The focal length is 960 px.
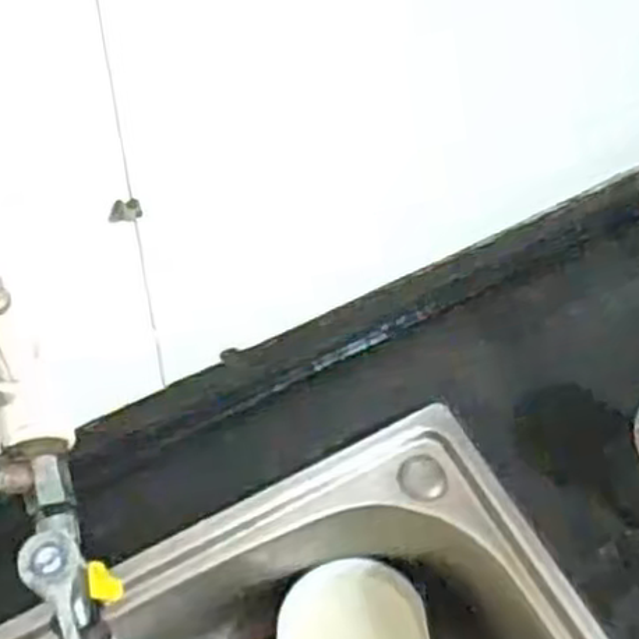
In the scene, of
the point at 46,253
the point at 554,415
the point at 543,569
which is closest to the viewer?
the point at 46,253

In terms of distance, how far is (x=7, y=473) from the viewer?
496mm

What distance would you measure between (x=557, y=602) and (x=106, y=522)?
1.025 ft

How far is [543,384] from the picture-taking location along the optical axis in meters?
0.745

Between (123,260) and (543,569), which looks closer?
(123,260)

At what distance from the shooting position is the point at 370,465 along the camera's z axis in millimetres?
702

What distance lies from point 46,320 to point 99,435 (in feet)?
0.587

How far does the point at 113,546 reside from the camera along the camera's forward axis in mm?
650

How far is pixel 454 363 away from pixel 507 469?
88 millimetres

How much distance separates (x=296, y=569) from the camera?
74.7cm

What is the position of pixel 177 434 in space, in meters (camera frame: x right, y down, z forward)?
(-0.102, 0.083, 0.687)

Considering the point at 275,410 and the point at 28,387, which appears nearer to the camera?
the point at 28,387

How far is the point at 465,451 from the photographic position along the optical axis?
2.316 ft

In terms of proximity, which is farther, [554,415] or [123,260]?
[554,415]

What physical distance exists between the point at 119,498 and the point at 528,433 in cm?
30.5

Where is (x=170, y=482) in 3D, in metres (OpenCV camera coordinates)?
(-0.106, 0.116, 0.680)

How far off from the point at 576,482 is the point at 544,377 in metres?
0.084

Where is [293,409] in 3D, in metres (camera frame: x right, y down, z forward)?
(-0.020, 0.068, 0.718)

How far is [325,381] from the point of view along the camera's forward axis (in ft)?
2.392

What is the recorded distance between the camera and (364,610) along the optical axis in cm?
77.1

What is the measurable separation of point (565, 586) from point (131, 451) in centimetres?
31.5

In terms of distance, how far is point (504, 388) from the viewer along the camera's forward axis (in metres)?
0.736

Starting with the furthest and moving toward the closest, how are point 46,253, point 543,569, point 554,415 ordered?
point 554,415
point 543,569
point 46,253
